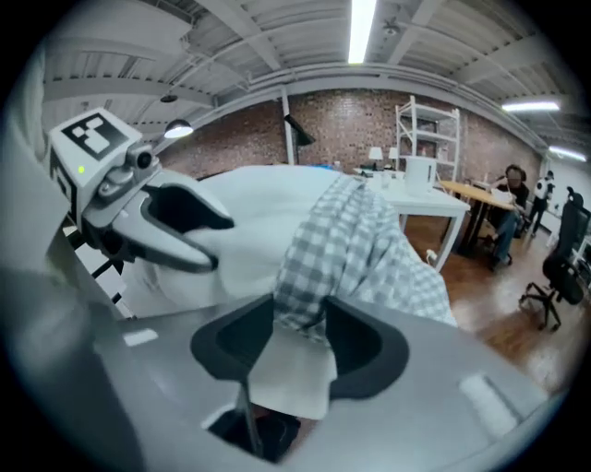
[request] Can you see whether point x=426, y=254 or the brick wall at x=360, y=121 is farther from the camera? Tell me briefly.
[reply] The brick wall at x=360, y=121, it's more distant.
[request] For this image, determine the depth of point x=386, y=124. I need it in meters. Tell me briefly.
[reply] Its depth is about 2.02 metres.
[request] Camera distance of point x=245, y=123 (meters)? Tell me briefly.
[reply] 2.63 metres or so.
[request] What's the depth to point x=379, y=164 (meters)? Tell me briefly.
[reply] The camera is 2.40 metres from point x=379, y=164.
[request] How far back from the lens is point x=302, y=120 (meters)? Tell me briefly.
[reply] It's about 2.37 metres away.
